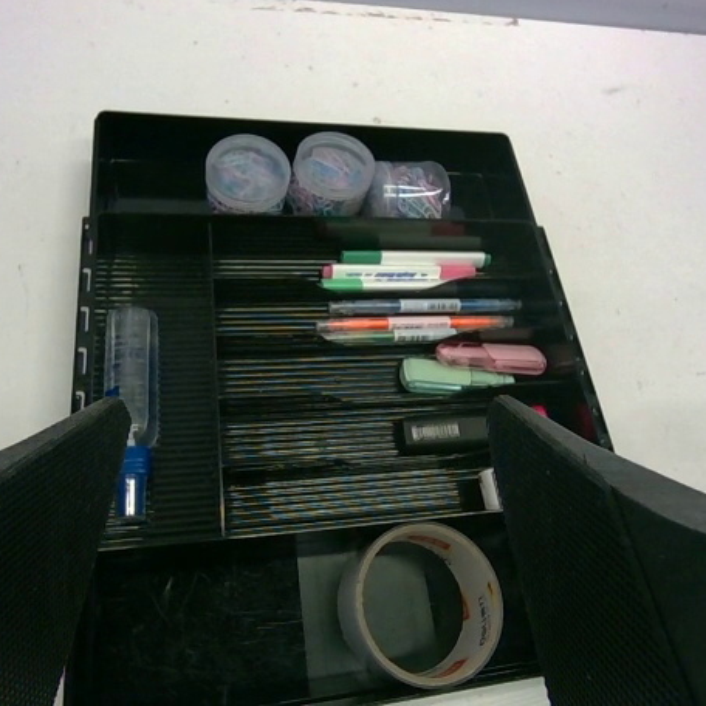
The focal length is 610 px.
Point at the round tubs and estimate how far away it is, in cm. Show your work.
Location: (248, 174)
Opposite edges: (205, 173), (290, 173)
Span in the image = 290 − 205 = 85 px
True span ≈ 6.0 cm
Distance from the camera = focal length × true span ÷ span in the image = 610 × 6.0 ÷ 85 = 43.1 cm
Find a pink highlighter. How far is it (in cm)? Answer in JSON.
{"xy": [491, 358], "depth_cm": 42.9}
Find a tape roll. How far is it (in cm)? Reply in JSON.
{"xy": [359, 610], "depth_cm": 32.0}
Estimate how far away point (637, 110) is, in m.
0.627
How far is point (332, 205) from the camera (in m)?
0.444
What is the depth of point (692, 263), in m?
0.545
